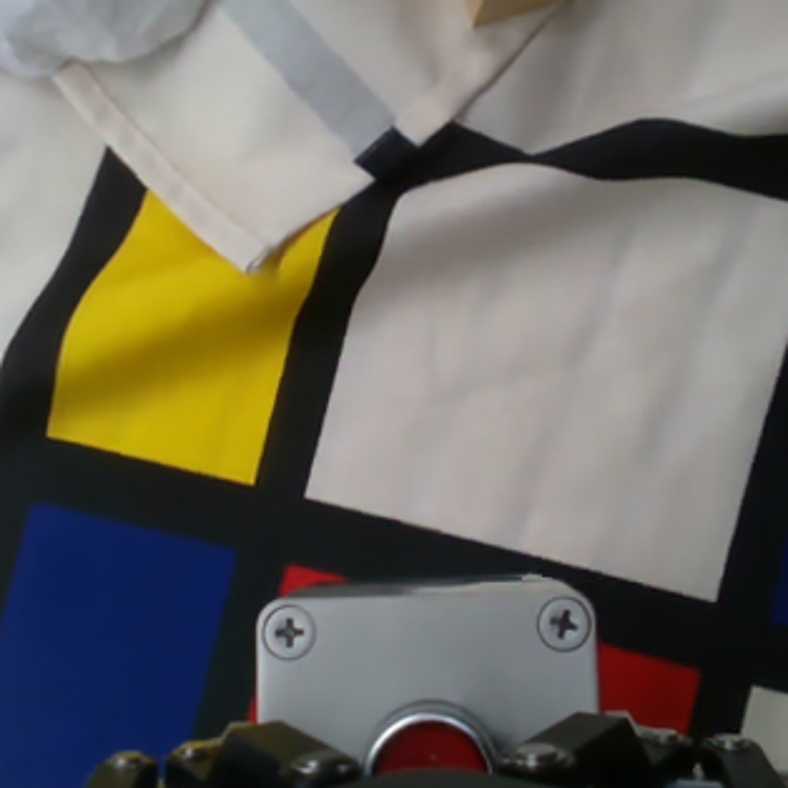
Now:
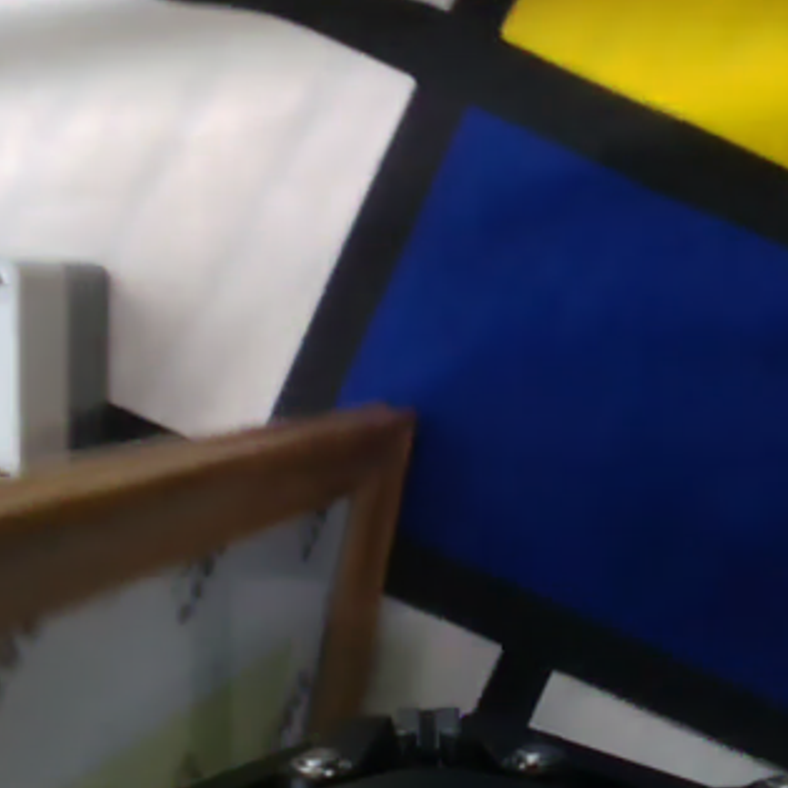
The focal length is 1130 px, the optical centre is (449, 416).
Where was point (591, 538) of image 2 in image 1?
out of view
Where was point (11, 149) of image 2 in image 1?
[449, 342]
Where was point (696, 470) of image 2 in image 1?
out of view
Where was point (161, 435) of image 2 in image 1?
[625, 589]
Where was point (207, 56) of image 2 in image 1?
[623, 225]
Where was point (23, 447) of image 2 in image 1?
hidden
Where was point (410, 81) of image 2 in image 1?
out of view
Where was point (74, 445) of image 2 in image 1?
hidden
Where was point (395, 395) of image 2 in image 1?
out of view
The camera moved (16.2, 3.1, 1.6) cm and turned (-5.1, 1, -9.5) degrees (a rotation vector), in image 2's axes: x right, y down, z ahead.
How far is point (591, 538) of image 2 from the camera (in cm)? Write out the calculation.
Match in image 1: out of view, so can't triangulate
Estimated depth ≈ 43.4 cm
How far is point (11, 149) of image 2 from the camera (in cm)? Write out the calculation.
Match in image 1: (449, 342)
Lens distortion: small
Without the rotation = (449, 342) rotated by (5.1, -1, 9.5) degrees = (450, 240)
Shift in x = 450 - 11 = 439 px
Pixels from centre = 450 - 449 = 1 px
Depth = (focal length · move right - pixels from centre · move ahead) / shift = (1130 · 16.2 - 1 · 1.6) / 439 = (18306 - 1.6) / 439 = 18304.4 / 439 = 41.7 cm
